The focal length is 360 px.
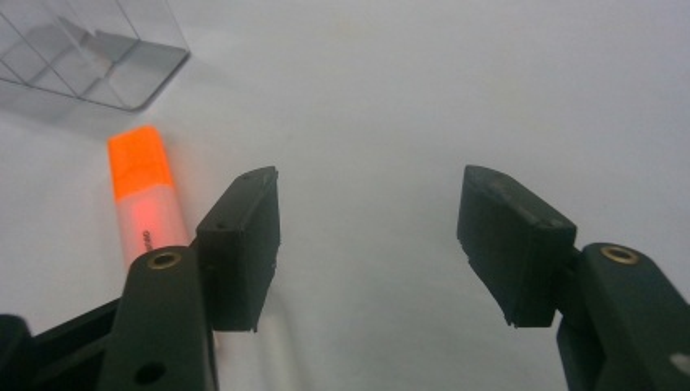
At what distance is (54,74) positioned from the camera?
7.64 inches

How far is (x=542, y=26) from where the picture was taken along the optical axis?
0.229 metres

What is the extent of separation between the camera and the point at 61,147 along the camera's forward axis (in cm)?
19.2

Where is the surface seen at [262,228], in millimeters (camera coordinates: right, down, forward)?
(-20, 8, 85)

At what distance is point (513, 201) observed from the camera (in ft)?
0.266

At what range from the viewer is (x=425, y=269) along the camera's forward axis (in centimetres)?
14.6

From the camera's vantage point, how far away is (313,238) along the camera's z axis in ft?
0.512

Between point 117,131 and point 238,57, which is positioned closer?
point 117,131

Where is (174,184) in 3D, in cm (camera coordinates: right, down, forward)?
(-8.4, -0.5, 17.4)

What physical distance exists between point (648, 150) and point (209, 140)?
0.734ft

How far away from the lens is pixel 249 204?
0.082 m

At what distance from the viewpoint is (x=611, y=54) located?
8.35 inches

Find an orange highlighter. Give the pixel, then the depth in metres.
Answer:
(148, 186), 0.156 metres

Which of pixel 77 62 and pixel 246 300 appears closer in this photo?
pixel 246 300

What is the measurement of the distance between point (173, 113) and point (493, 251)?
0.613 ft

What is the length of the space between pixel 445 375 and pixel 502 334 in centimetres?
2.7

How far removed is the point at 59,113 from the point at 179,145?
0.084 metres

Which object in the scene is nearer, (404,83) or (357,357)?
(357,357)
